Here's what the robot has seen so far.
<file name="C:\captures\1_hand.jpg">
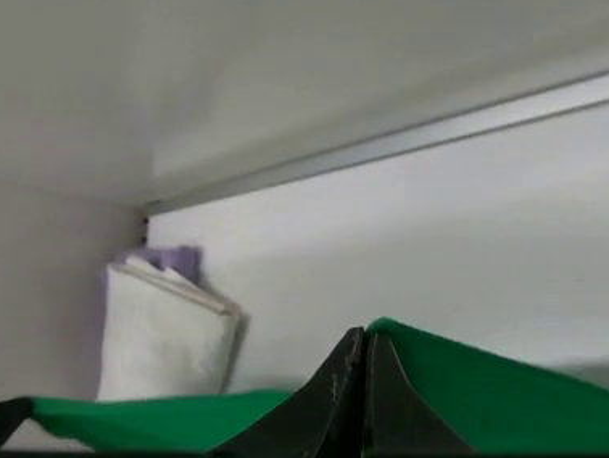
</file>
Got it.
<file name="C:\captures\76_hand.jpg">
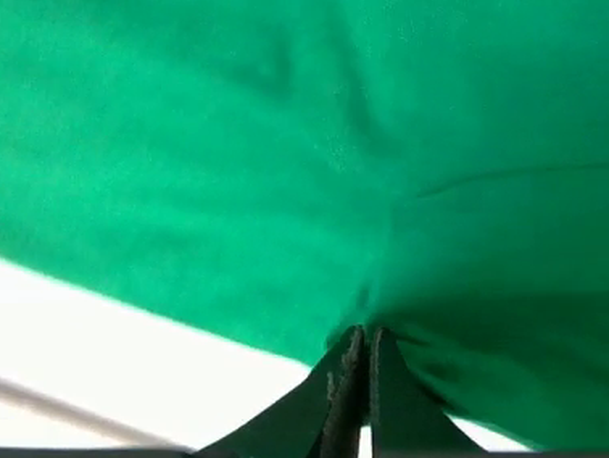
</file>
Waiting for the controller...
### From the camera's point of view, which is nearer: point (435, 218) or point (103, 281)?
Point (435, 218).

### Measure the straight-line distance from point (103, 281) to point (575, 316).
15.0 centimeters.

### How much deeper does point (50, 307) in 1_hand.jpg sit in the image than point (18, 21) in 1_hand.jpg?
45.8 centimeters.

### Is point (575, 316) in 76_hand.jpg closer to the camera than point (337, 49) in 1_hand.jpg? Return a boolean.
True

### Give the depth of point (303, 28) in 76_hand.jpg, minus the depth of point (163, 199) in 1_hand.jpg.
-81.8 centimeters.

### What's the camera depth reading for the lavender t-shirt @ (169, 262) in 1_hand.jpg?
85.9 centimeters.

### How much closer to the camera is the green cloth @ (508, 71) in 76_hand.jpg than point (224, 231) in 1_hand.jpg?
70.4 centimeters.

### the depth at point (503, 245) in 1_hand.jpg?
53.3 centimeters.

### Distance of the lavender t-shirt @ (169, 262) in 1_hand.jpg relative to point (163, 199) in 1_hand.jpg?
14.2 centimeters.

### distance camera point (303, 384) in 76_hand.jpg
10.7 centimeters.

